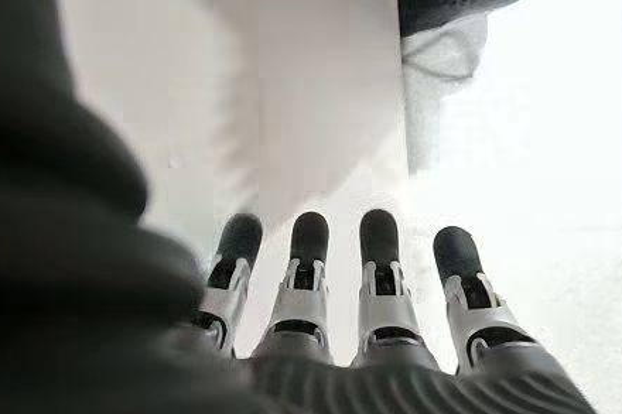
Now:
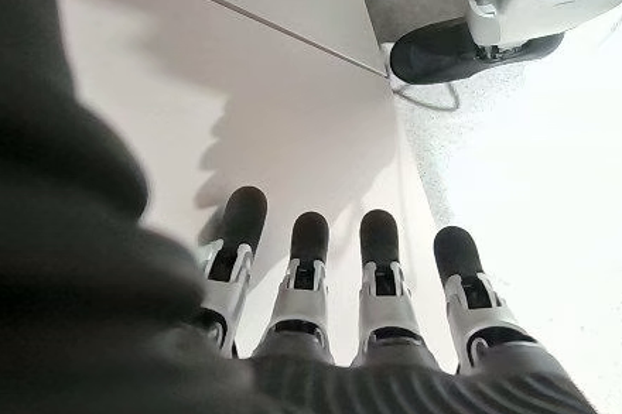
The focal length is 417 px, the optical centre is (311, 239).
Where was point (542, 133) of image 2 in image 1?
[528, 81]
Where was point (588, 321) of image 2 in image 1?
[526, 276]
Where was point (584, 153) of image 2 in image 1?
[563, 109]
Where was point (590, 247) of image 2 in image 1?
[545, 205]
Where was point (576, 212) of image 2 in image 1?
[540, 167]
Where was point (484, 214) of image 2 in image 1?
[455, 154]
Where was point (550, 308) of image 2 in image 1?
[494, 258]
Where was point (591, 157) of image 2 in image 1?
[568, 115]
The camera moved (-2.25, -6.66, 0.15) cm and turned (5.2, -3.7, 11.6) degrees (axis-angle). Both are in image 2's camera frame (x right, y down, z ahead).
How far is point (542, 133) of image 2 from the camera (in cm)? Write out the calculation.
Match in image 1: (528, 81)
Lens distortion: small
Corrected for the turn = (528, 81) rotated by (-5.2, 3.7, -11.6) degrees = (522, 76)
Parallax in y = 76 - 133 = -57 px
Pixels from centre = 76 - 239 = -163 px
Depth = (focal length * move down - pixels from centre * move ahead) / parallax = (417 * (-6.66) - (-163) * 0.15) / (-57) = (-2777.22 - (-24.45)) / (-57) = -2752.77 / (-57) = 48.3 cm
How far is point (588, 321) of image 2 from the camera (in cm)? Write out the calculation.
Match in image 1: (526, 276)
Lens distortion: small
Corrected for the turn = (526, 276) rotated by (-5.2, 3.7, -11.6) degrees = (570, 267)
Parallax in y = 267 - 321 = -54 px
Pixels from centre = 267 - 239 = 28 px
Depth = (focal length * move down - pixels from centre * move ahead) / parallax = (417 * (-6.66) - 28 * 0.15) / (-54) = (-2777.22 - 4.2) / (-54) = -2781.42 / (-54) = 51.5 cm
